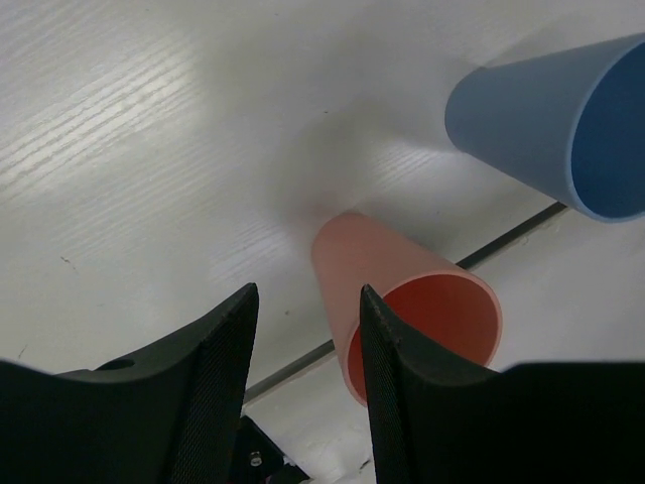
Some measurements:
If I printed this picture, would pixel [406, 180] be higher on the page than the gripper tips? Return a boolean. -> true
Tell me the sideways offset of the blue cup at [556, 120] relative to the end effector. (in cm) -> 11.2 centimeters to the right
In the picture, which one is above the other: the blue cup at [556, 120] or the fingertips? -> the blue cup at [556, 120]
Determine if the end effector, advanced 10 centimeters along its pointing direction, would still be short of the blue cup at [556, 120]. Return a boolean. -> false
